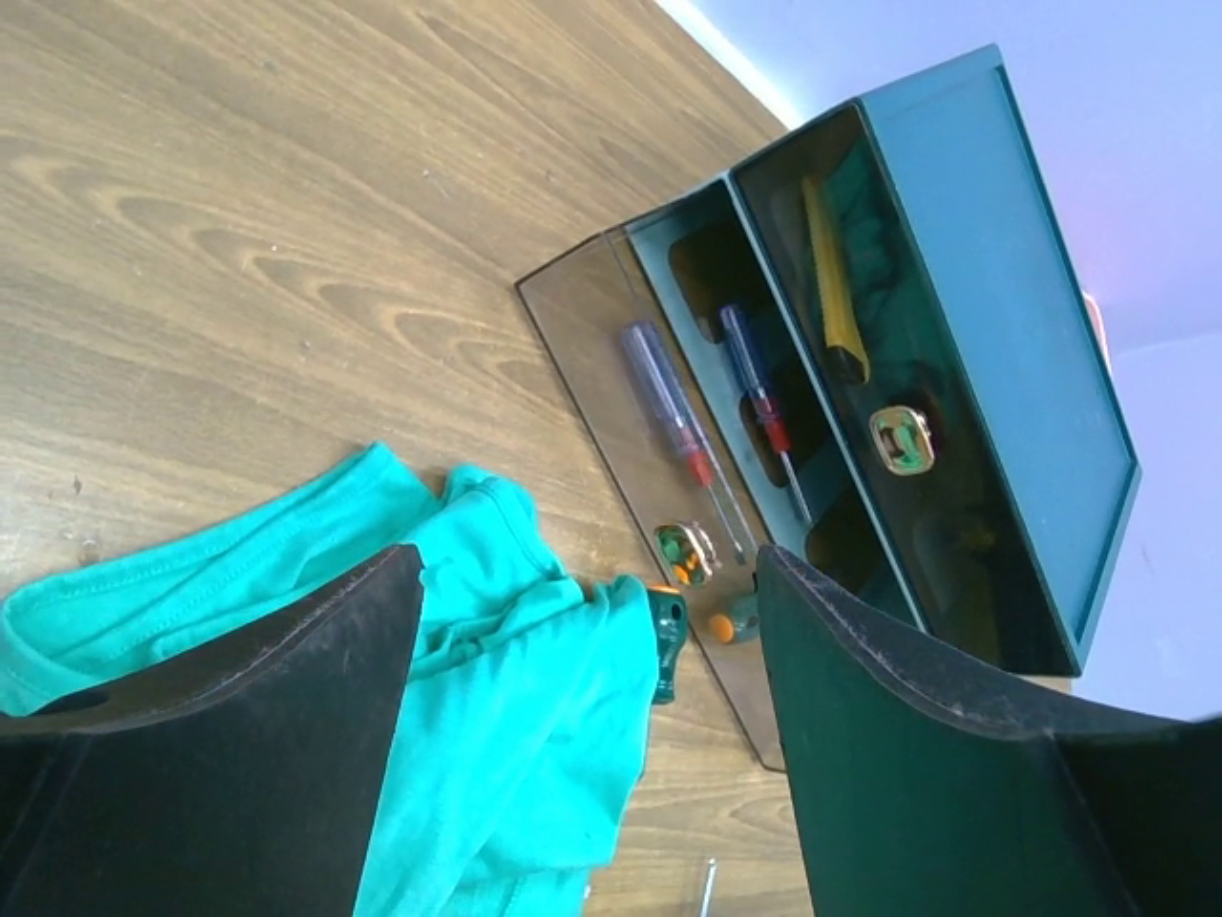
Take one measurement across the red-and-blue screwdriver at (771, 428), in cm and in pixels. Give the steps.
Physical size ≈ 16.0 cm
Edges: (726, 305), (807, 524)
Size in the image = √((807 − 726)² + (524 − 305)²) = 233 px
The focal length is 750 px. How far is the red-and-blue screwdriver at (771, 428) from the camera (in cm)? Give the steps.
Depth = focal length × physical size ÷ size in the image = 750 × 16.0 ÷ 233 = 51.5 cm
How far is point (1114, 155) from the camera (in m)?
0.636
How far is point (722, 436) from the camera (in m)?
0.482
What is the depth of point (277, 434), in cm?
30.1
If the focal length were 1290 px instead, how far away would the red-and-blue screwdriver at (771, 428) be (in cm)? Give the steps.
Depth = focal length × physical size ÷ size in the image = 1290 × 16.0 ÷ 233 = 88.6 cm
